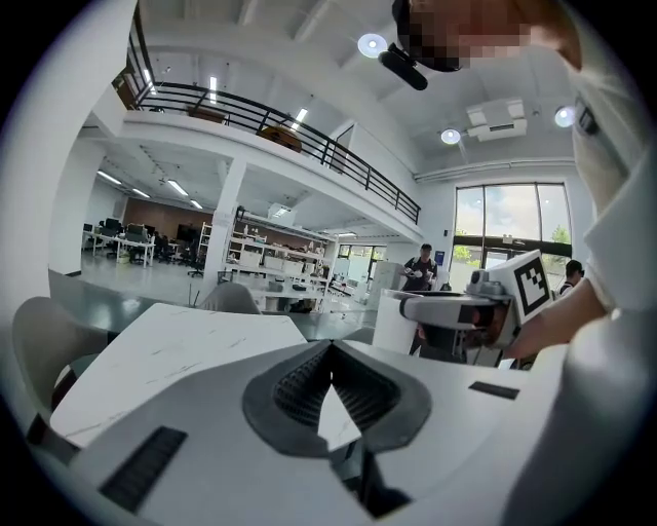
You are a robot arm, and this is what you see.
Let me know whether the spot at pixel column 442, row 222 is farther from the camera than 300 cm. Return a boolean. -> true
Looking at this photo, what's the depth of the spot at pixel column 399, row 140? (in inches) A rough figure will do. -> 154 in
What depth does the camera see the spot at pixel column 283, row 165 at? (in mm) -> 2309 mm
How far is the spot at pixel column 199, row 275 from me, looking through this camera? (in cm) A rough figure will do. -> 447 cm
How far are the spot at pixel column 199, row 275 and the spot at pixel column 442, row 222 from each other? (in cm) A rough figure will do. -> 832 cm
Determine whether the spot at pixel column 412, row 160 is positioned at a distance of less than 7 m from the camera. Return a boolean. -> true
